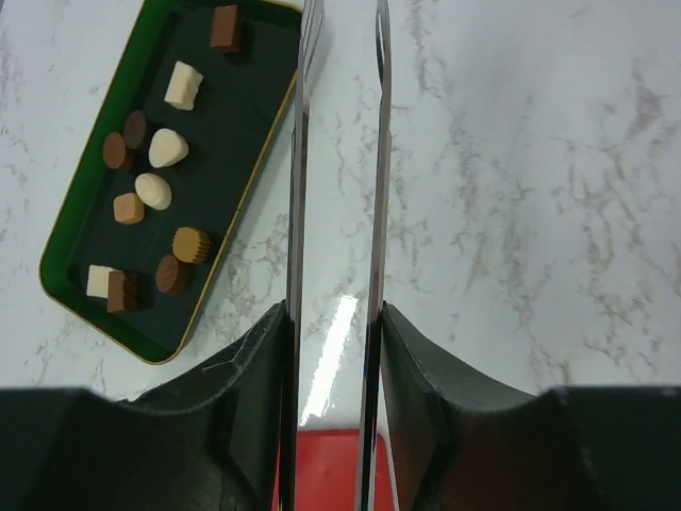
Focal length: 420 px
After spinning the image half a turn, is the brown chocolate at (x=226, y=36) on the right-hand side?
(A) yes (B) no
A
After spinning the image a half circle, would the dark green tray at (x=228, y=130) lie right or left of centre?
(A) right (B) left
A
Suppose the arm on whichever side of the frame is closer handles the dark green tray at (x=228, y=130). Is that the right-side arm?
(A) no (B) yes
A
